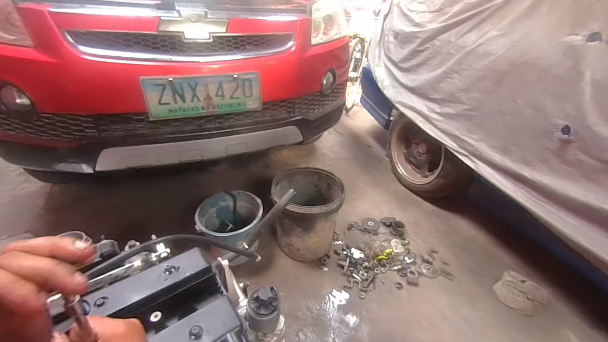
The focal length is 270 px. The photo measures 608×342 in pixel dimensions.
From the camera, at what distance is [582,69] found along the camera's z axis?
0.89m

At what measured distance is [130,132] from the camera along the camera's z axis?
99.0cm

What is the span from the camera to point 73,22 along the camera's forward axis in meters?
0.82

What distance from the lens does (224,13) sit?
95.0cm

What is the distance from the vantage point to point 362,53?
8.834 ft

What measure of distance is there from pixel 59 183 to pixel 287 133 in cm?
129.7

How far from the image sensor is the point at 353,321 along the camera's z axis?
3.278ft

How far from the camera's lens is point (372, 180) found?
171.6cm

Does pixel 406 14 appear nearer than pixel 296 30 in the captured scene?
No

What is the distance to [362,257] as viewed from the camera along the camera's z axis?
48.52 inches

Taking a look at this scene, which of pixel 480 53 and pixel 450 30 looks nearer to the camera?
pixel 480 53

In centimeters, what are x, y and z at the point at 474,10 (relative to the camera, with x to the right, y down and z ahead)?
(80.7, -75.7, 127.1)

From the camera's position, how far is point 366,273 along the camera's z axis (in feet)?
3.80

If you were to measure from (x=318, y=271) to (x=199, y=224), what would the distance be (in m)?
0.54

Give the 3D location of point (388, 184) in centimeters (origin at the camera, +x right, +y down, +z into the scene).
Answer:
(52.3, 8.2, 167.2)

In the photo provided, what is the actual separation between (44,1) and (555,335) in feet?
6.85

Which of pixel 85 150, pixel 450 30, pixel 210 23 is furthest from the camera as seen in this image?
pixel 450 30

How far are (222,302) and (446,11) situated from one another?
1689 mm

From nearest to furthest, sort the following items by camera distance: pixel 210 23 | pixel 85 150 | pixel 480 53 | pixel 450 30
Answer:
pixel 210 23, pixel 85 150, pixel 480 53, pixel 450 30

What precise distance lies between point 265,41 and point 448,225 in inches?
49.14

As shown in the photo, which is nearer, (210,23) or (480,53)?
(210,23)

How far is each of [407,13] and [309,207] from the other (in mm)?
1397

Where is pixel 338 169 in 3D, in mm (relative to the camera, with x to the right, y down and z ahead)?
(235, -10, 1820)
